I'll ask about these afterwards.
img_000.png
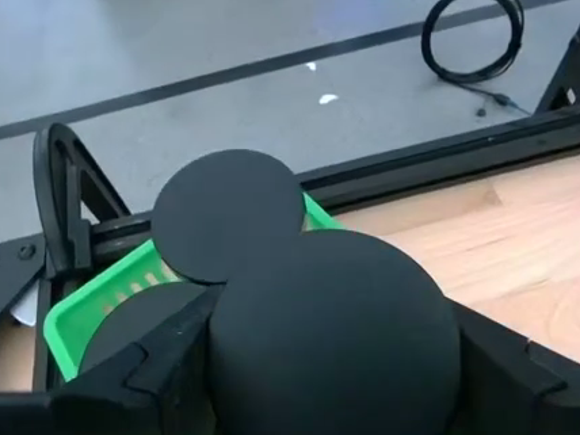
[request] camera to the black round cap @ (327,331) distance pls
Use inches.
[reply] 3.0 inches
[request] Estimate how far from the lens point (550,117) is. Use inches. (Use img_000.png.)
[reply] 9.4 inches
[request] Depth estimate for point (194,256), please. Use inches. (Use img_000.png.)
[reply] 4.7 inches
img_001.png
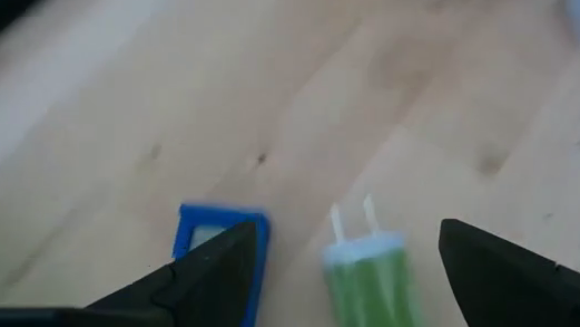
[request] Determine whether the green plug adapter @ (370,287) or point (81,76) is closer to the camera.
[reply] the green plug adapter @ (370,287)
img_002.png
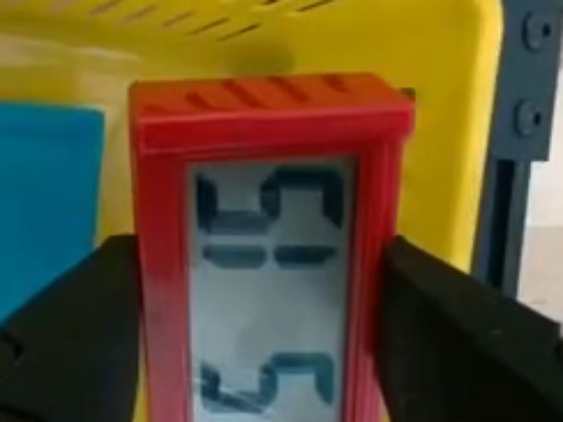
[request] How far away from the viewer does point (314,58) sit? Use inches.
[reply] 5.9 inches
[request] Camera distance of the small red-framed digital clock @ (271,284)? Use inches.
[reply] 4.1 inches
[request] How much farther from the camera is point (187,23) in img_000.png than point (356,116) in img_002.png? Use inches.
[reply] 62.9 inches
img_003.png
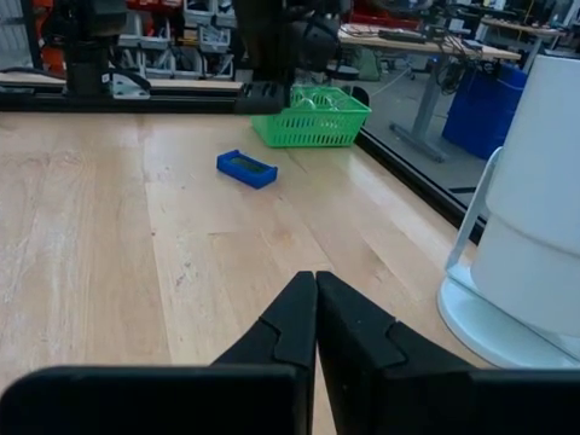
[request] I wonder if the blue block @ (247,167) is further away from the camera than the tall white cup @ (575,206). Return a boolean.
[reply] true
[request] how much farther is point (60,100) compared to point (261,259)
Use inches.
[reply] 7.6 inches
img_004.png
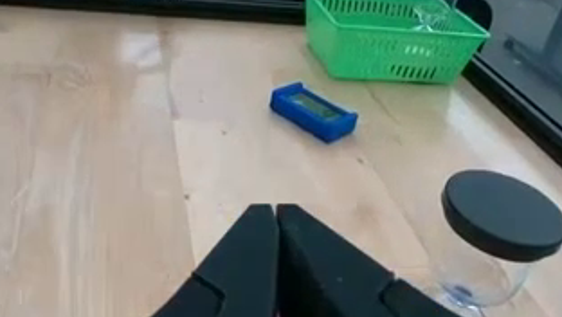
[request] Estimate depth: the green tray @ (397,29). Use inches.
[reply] 20.5 inches
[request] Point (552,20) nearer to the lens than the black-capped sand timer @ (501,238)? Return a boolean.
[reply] false
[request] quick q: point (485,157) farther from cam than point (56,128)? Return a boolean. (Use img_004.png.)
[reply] true
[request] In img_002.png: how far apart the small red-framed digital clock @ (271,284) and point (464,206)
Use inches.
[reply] 1.4 inches
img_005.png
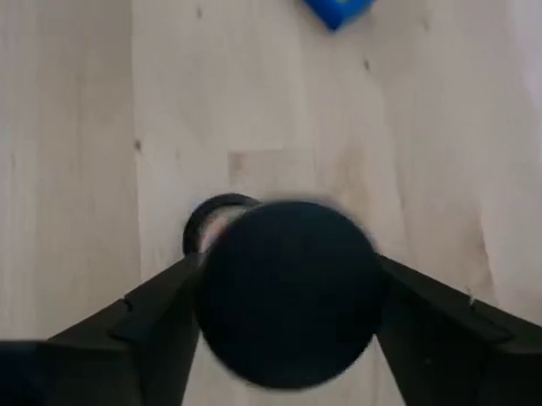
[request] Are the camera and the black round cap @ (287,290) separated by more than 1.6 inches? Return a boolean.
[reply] true
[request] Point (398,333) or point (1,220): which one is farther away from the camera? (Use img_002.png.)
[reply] point (1,220)
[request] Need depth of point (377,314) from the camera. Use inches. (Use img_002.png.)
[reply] 4.0 inches
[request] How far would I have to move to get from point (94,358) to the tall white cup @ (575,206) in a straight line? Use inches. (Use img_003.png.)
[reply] 10.9 inches
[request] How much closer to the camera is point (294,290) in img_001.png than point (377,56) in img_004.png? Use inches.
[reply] 15.7 inches
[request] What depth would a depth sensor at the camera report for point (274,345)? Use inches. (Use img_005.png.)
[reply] 2.9 inches
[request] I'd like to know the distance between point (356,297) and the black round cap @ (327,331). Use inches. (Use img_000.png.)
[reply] 0.3 inches
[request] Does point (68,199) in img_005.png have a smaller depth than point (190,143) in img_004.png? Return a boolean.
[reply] true
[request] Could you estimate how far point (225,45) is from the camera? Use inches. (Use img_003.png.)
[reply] 81.3 inches
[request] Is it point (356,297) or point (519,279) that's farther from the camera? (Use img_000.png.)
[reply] point (519,279)
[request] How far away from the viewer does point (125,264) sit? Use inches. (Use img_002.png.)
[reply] 3.7 inches
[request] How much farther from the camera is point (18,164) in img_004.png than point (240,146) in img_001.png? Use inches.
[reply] 7.5 inches
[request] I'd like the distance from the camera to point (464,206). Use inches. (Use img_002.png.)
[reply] 4.8 inches
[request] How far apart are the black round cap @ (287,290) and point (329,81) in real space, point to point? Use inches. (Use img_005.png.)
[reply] 6.0 inches
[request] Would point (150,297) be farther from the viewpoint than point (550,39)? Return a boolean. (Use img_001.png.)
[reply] false
